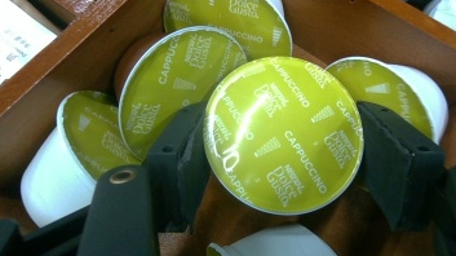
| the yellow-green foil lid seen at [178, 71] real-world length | 2 inches. |
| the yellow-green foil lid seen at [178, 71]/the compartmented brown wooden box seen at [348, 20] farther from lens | The compartmented brown wooden box. |
